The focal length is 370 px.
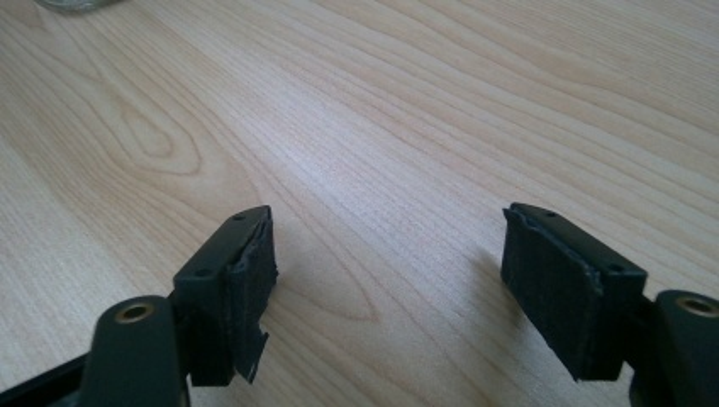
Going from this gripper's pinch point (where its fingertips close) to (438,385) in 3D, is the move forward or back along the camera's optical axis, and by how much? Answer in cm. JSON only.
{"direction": "back", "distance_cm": 2.1}

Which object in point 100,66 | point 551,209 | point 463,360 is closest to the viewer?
point 463,360

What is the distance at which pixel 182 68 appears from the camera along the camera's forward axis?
0.493 feet

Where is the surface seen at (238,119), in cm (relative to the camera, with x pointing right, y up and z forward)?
(-4.5, 3.1, 13.6)

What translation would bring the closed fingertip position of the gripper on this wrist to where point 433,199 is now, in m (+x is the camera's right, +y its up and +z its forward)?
(0.015, 0.008, 0.007)

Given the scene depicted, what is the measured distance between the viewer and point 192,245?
0.364 ft

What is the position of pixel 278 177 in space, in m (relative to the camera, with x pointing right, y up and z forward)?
(-0.027, 0.009, 0.124)

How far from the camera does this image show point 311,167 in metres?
0.125

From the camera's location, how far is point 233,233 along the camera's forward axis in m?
0.077

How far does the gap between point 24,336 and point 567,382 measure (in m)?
0.142

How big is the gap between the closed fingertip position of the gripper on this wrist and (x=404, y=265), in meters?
0.013

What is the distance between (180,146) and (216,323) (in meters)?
0.088

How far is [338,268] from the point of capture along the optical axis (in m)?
0.107

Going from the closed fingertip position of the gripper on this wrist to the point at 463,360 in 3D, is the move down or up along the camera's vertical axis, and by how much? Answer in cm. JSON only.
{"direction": "down", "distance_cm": 3.4}

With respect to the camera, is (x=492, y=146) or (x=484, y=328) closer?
(x=484, y=328)

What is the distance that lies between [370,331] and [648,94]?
144mm

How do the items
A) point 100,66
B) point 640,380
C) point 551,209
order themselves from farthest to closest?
point 100,66, point 551,209, point 640,380

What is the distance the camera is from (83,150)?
129 mm

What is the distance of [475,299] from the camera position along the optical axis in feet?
0.337

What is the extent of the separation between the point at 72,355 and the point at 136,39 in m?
0.131

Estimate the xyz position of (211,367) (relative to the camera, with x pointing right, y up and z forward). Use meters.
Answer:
(-0.026, -0.029, 0.064)

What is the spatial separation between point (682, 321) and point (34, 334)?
0.143m

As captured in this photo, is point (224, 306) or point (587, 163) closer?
point (224, 306)

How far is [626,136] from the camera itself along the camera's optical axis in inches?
5.27

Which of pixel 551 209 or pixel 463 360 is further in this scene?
pixel 551 209

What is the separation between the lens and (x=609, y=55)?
156mm
